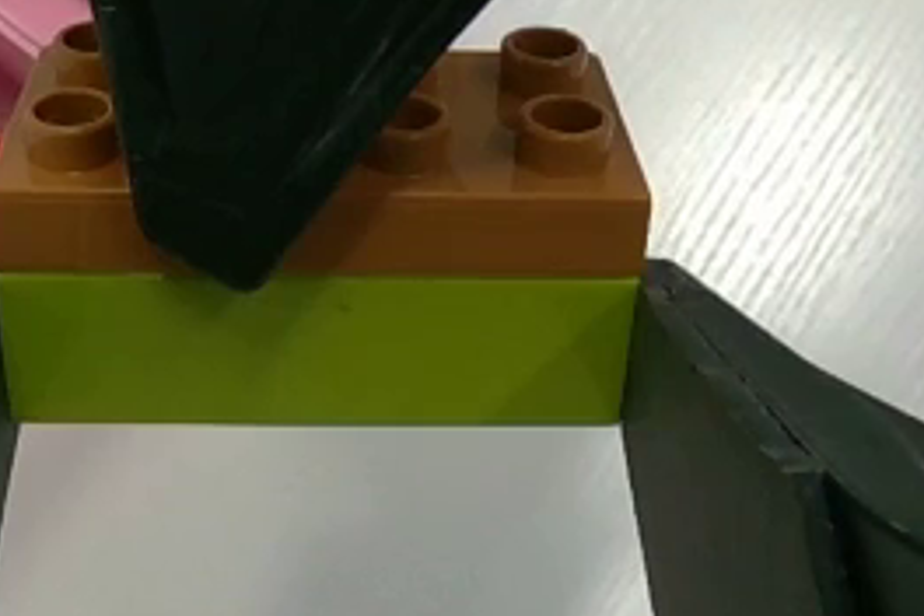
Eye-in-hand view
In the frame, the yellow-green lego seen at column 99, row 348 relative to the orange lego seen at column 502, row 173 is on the left.
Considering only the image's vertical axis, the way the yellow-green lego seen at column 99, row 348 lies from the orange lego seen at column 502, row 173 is down.
